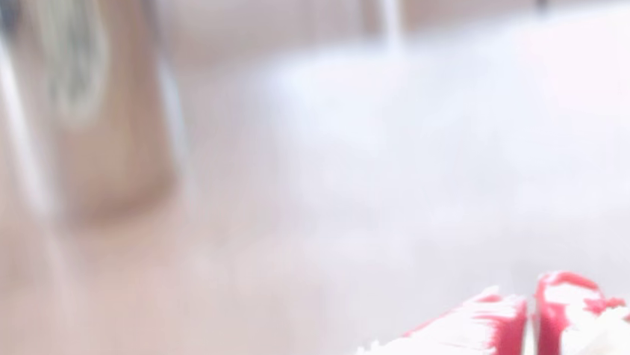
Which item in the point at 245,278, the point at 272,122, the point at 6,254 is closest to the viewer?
the point at 245,278

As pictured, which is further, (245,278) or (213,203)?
(213,203)

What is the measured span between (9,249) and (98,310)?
84mm

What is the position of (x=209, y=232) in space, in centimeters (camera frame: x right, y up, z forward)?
(-5.1, -2.6, 43.5)

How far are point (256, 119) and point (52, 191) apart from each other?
0.470ft

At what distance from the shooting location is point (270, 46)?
1.75m

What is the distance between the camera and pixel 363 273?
1.289 ft

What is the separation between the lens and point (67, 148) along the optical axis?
43.2cm

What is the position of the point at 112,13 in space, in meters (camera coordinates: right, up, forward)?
(-0.096, 0.074, 0.413)

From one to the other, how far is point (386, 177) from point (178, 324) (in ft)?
0.46

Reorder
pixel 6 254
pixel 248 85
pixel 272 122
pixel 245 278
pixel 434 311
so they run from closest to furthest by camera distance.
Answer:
pixel 434 311
pixel 245 278
pixel 6 254
pixel 272 122
pixel 248 85

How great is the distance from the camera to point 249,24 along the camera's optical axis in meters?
1.73

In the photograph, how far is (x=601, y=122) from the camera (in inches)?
18.97

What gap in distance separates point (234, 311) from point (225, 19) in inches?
55.02

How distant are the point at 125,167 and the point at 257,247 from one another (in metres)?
0.08

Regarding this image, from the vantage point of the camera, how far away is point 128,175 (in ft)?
1.47

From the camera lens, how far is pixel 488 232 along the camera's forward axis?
15.95 inches

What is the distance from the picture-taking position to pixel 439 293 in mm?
370

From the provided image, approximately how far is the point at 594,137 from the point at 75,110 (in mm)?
267

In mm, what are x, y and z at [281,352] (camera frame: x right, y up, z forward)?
(-14, -68, 352)

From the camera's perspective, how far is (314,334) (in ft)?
1.18

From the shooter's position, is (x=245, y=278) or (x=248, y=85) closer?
(x=245, y=278)

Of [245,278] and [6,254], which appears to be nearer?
[245,278]
